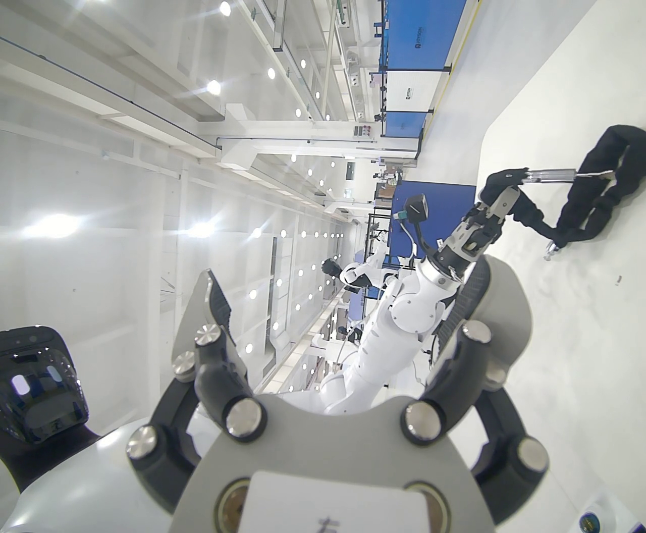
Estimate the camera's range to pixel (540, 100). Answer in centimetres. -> Around 43 centimetres.
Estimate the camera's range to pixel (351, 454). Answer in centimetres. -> Around 5 centimetres.
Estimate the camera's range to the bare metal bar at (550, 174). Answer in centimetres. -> Around 30 centimetres.
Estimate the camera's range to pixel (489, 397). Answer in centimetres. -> Around 7 centimetres.
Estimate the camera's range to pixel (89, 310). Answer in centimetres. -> Around 252 centimetres.
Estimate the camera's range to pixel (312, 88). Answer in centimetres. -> Around 550 centimetres.
